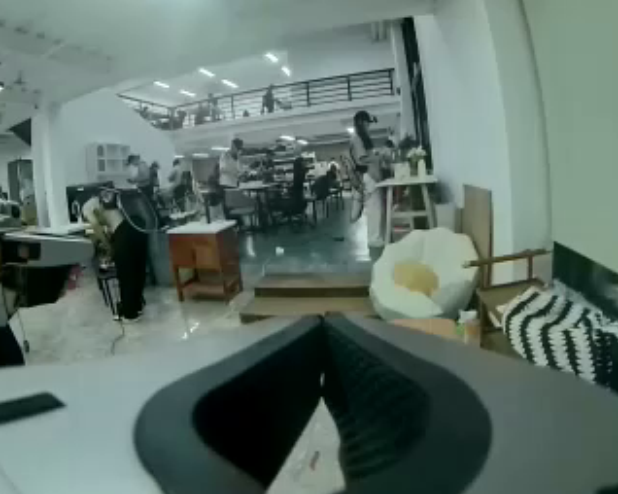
> How far away from the viewer does the surface at (x=138, y=0) sit? Answer in a sentence.
The surface at (x=138, y=0) sits 1.78 m from the camera.
> How far away from the viewer does the surface at (x=517, y=234) sit? Answer in a sentence.
The surface at (x=517, y=234) sits 1.38 m from the camera.
> How far away from the viewer does the surface at (x=57, y=137) sit? Answer in a sentence.
The surface at (x=57, y=137) sits 3.54 m from the camera.
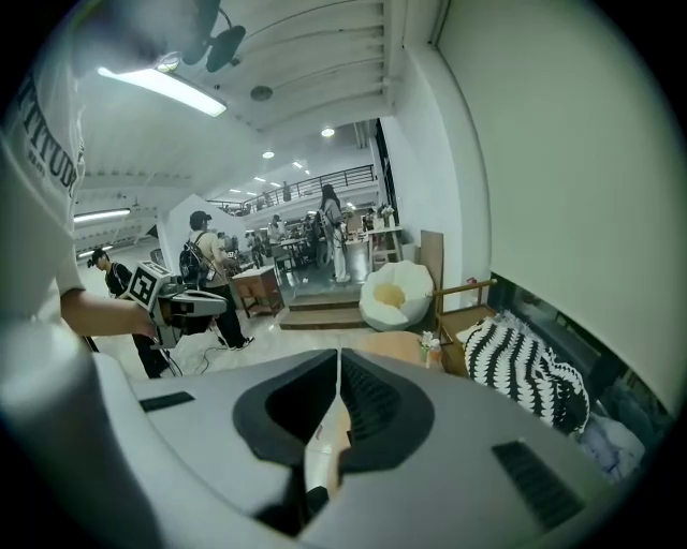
> How far away from the viewer does the surface at (x=263, y=305) sit? Answer in a sentence.
The surface at (x=263, y=305) sits 2.63 m from the camera.
> How far away from the viewer does the surface at (x=427, y=199) sit? Answer in a sentence.
The surface at (x=427, y=199) sits 1.43 m from the camera.
> How far away from the viewer does the surface at (x=482, y=253) sit? Answer in a sentence.
The surface at (x=482, y=253) sits 0.90 m from the camera.
